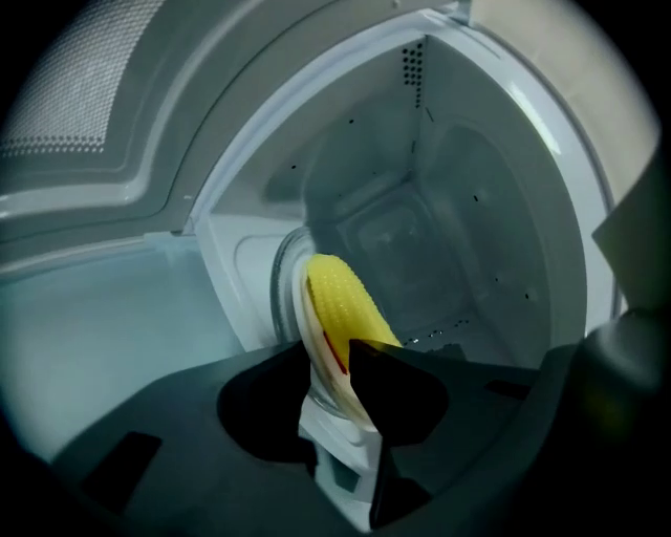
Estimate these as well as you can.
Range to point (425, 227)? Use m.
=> 0.268 m.
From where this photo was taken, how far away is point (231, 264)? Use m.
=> 0.100 m.
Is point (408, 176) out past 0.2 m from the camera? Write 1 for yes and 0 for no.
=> 1
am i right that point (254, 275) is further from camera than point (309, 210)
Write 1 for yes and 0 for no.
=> 0
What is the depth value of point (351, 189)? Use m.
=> 0.238 m.
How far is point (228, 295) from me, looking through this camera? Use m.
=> 0.098 m.
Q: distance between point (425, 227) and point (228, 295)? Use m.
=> 0.310 m.
